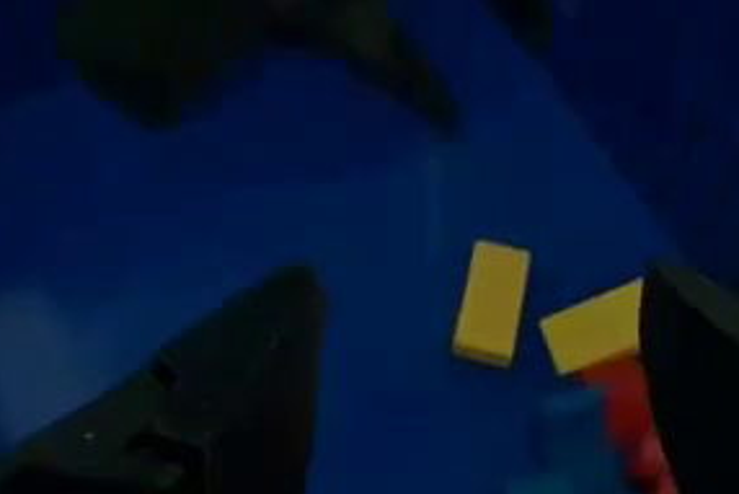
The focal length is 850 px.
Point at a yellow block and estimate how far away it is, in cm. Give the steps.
Location: (494, 298)
Edge pixels: (481, 359), (503, 247)
Apparent size = √((503 - 481)² + (359 - 247)²) = 114 px
Actual size ≈ 6.0 cm
Distance from the camera = focal length × actual size / apparent size = 850 × 6.0 / 114 = 44.7 cm
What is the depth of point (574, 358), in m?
0.413
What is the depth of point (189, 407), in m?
0.067
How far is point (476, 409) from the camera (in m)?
0.402
